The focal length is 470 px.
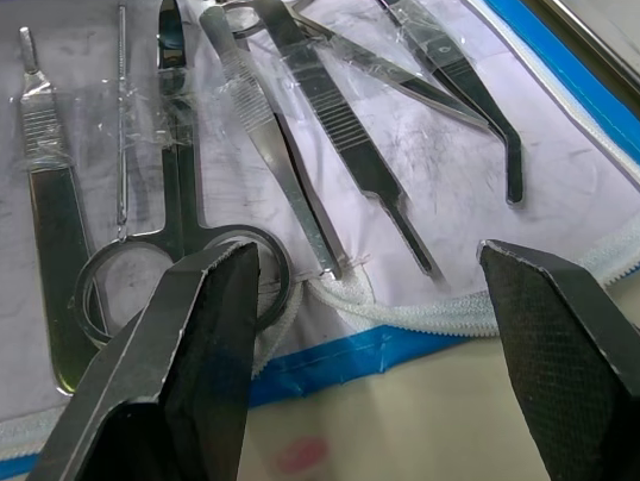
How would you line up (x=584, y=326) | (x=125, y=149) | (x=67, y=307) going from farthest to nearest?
(x=125, y=149) > (x=67, y=307) > (x=584, y=326)

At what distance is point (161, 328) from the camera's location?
0.06m

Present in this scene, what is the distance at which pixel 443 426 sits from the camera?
88 mm

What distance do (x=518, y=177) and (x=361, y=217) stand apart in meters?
0.04

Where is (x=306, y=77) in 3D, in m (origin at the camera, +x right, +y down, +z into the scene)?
(-0.004, -0.049, 0.140)

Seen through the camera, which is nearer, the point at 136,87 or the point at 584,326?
the point at 584,326

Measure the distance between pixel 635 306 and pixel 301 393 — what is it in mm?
71

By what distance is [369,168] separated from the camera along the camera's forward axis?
12.1 centimetres

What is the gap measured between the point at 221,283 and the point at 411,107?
0.270 feet

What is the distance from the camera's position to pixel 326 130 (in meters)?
0.13

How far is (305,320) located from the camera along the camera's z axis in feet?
0.33

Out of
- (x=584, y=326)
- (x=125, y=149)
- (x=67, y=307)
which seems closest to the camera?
(x=584, y=326)

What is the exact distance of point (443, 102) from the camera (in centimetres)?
13.3

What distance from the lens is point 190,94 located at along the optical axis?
135 mm

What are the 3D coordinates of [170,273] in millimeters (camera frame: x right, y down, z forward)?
(-25, 5, 77)

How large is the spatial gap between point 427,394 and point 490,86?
93 mm

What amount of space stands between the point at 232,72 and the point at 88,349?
8.9 centimetres

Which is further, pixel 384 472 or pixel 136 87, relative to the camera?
pixel 136 87

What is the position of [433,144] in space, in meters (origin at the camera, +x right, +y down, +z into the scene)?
(0.030, -0.026, 0.124)

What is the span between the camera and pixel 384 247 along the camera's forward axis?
0.352 ft

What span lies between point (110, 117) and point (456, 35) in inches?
4.41

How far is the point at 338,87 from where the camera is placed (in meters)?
0.14

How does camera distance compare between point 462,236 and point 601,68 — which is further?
point 601,68
